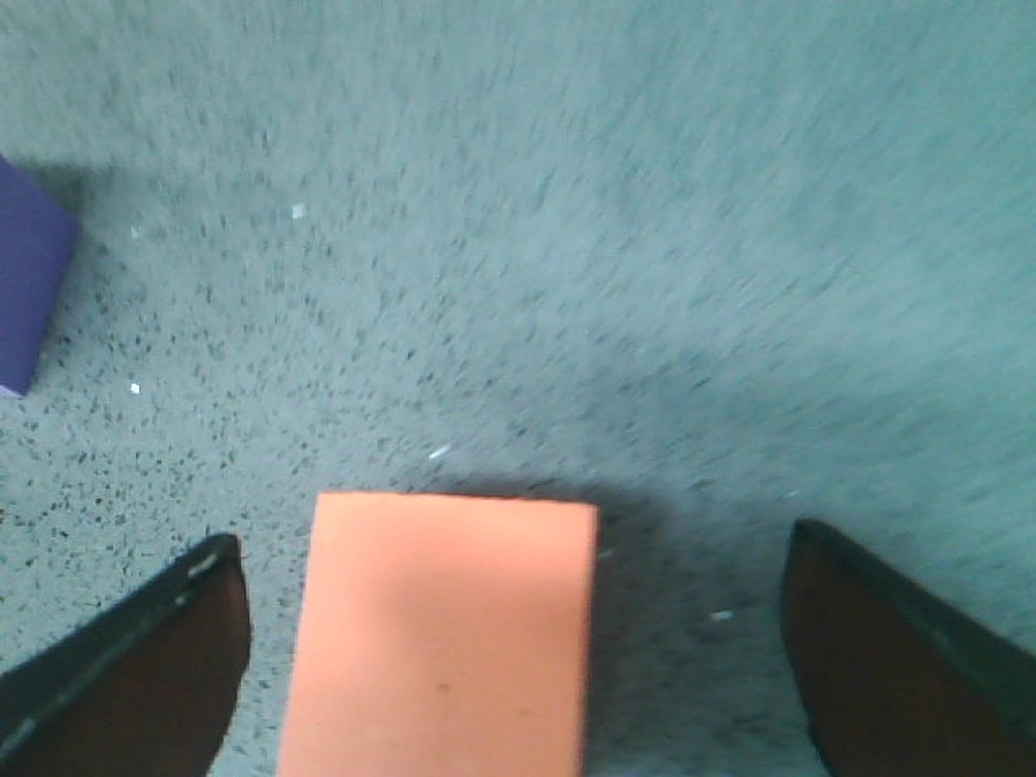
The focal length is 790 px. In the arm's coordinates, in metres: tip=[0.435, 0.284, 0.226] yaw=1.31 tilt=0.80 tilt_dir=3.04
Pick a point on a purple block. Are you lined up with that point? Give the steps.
Purple block: at (38, 230)
Spot straight below the gripper: (594, 647)
Offset right in the picture ≈ -0.159 m
Offset up in the picture ≈ 0.126 m
Picture right, in the arm's axes = (cos(yaw), sin(yaw)) = (cos(1.31), sin(1.31)) = (0.258, 0.966)
Picture up, in the arm's axes = (-sin(yaw), cos(yaw)) = (-0.966, 0.258)
Move = offset right × picture right + offset up × picture up = -0.159 × (0.258, 0.966) + 0.126 × (-0.966, 0.258) = (-0.163, -0.121) m
Goal = tip + move = (0.435, 0.284) + (-0.163, -0.121) = (0.272, 0.163) m
Distance to move = √((-0.163)² + (-0.121)²) = 0.203 m
Lined up (within 0.02 m)? 0.203 ≥ 0.02, so no
